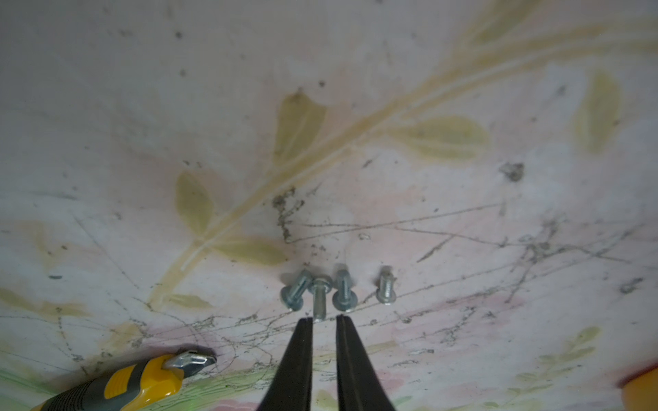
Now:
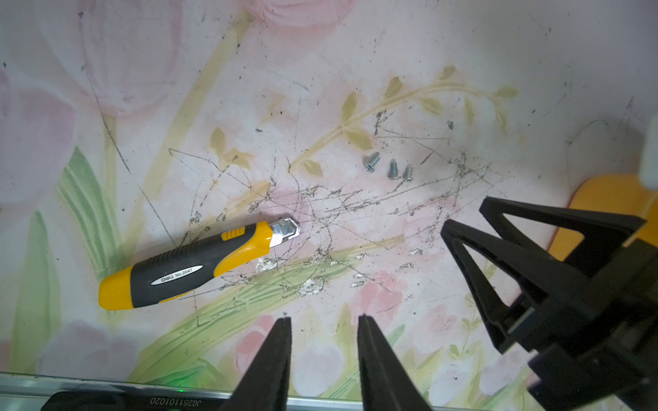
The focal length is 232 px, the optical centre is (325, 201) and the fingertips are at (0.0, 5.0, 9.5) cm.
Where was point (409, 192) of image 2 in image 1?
[396, 300]
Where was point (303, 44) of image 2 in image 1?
out of view
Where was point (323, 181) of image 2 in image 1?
[217, 311]
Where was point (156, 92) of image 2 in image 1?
out of view
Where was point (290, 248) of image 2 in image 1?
[217, 365]
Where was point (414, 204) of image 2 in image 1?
[410, 312]
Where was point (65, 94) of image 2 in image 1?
out of view
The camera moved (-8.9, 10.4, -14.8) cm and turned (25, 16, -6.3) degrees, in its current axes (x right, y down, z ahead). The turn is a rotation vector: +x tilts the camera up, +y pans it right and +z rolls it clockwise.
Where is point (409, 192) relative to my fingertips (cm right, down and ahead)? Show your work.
Same point in image 1: (396, 300)
Lens distortion: small
Without the rotation = (396, 300) rotated by (-25, -16, 6.3) degrees = (320, 456)
Parallax in y = 456 − 192 = 264 px
Pixels from centre = 456 − 201 = 255 px
Depth = (focal length × move down − pixels from centre × move ahead) ÷ parallax = (232 × 10.4 − 255 × (-14.8)) ÷ 264 = (2412.8 − (-3774)) ÷ 264 = 6186.8 ÷ 264 = 23.4 cm
Right of the camera = (x − centre x) × depth ÷ focal length = (409 − 325) × 23.4 ÷ 232 = 8.5 cm
Down from the camera = (y − centre y) × depth ÷ focal length = (192 − 201) × 23.4 ÷ 232 = -0.9 cm
From the fingertips = (right, down, depth) − fingertips = (8.5, -0.9, 23.4) − (0.0, 5.0, 9.5) = (8.5, -5.9, 13.9) cm
Would closing now pinch that exact spot? no
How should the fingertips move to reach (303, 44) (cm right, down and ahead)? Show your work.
Same point in image 1: out of view, so can't triangulate
Estimated depth ≈ 18.7 cm
Right of the camera ≈ -1.7 cm
Down from the camera ≈ -11.9 cm
From the fingertips = (right, down, depth) − fingertips = (-1.7, -11.9, 18.7) − (0.0, 5.0, 9.5) = (-1.7, -16.9, 9.2) cm
Would closing now pinch that exact spot? no
